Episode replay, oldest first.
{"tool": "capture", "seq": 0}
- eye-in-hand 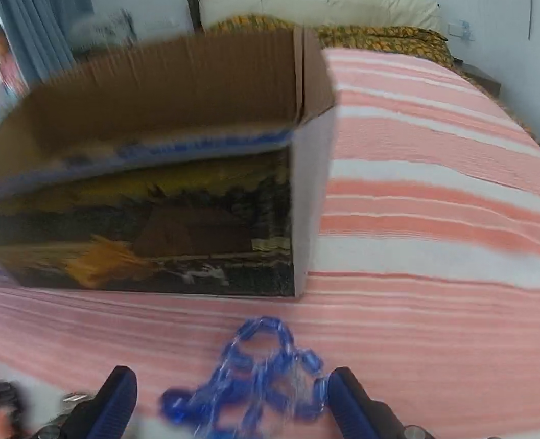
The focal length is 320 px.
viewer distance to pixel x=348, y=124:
28.1 centimetres
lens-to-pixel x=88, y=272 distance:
13.7 centimetres
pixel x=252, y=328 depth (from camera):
13.4 centimetres
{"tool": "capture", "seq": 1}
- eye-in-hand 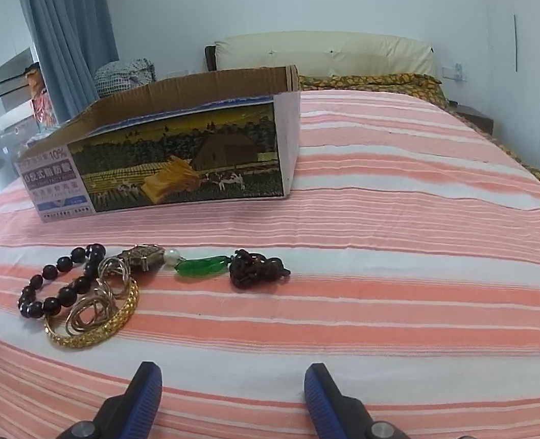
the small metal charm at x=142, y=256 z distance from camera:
18.5 centimetres
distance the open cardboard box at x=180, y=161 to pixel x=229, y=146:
4.2 centimetres
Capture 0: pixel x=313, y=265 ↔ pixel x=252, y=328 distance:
4.7 centimetres
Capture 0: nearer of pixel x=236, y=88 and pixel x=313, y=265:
Pixel x=313, y=265
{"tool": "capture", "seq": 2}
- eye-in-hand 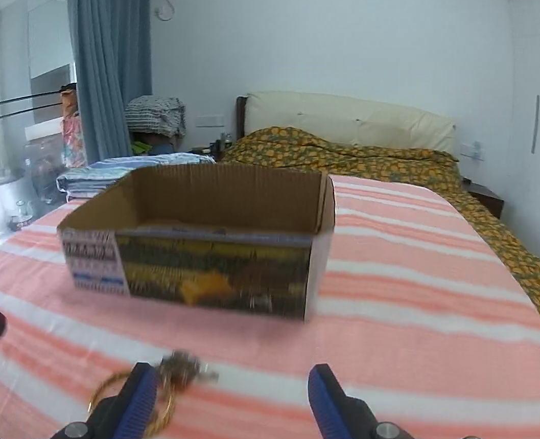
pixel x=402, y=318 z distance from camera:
28.5 centimetres
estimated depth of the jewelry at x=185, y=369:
20.9 centimetres
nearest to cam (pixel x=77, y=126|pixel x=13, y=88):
Pixel x=77, y=126
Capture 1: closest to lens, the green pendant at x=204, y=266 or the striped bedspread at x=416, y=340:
The striped bedspread
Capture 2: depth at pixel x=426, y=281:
35.1 centimetres
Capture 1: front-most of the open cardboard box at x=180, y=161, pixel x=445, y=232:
Pixel x=445, y=232
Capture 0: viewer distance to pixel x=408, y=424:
9.8 centimetres
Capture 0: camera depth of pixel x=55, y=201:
10.3 centimetres
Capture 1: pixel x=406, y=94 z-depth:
190.3 centimetres
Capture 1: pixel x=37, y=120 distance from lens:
155.2 centimetres
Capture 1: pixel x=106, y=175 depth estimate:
25.6 centimetres
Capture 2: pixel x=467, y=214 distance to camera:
149.5 centimetres
